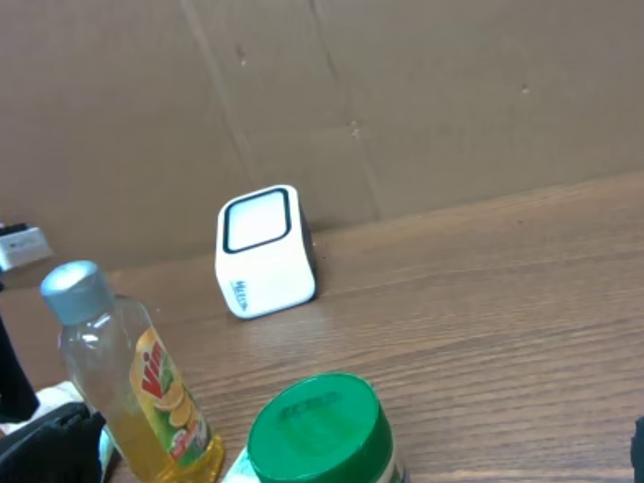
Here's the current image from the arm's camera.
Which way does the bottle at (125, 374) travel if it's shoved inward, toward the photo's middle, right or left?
Right.
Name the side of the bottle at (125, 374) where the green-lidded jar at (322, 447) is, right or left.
Right.
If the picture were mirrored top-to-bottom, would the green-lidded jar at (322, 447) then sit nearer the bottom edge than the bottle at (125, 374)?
No.
